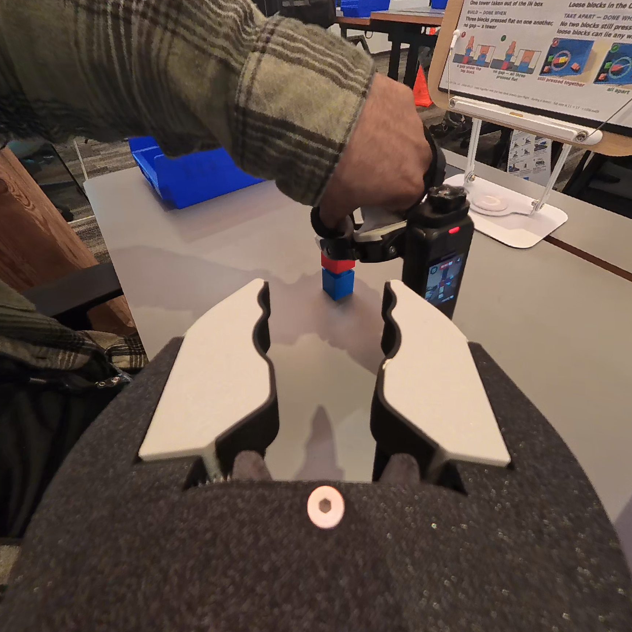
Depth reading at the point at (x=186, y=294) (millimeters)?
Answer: 415 mm
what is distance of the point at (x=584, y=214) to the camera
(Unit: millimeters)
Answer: 498 mm
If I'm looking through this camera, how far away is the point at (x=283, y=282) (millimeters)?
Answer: 423 mm
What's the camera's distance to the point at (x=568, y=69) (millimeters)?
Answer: 335 mm
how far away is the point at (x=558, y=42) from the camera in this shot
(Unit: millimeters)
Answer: 333 mm
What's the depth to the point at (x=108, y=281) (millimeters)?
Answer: 510 mm
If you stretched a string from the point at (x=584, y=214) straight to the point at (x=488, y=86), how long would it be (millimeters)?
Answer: 289 mm
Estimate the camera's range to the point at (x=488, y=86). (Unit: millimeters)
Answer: 406 mm
